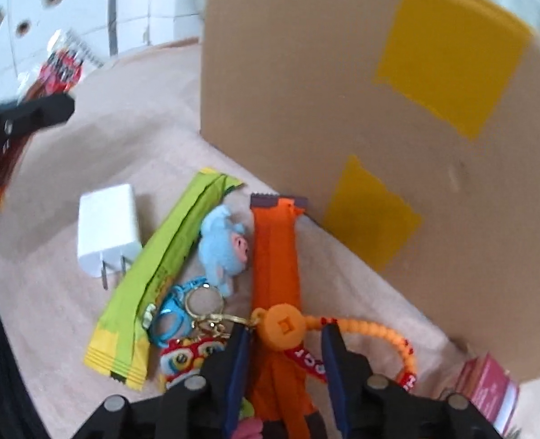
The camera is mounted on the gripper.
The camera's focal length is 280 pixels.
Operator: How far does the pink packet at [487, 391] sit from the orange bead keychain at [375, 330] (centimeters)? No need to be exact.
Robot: About 8 cm.
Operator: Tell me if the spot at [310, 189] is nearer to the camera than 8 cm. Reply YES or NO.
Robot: NO.
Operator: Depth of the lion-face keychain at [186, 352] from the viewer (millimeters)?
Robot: About 112 mm.
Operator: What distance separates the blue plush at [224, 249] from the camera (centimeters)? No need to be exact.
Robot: About 15 cm.
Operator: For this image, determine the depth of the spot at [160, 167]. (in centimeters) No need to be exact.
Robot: About 22 cm.
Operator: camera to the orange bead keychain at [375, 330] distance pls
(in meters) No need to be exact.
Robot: About 0.13 m.
